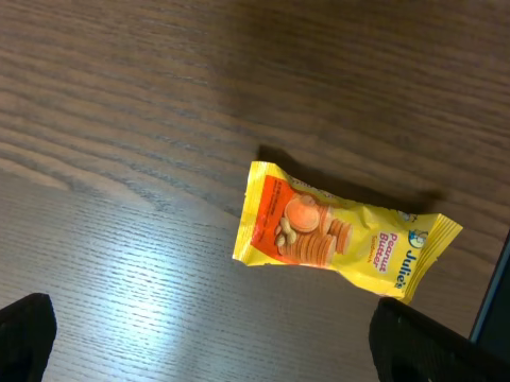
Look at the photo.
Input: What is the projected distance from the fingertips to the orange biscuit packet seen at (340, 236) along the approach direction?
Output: About 0.093 m.
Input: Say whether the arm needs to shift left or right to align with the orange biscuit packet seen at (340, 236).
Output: Right, that's it.
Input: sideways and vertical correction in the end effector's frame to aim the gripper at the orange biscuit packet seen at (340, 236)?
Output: It's 0.075 m right and 0.036 m down in the gripper's frame.
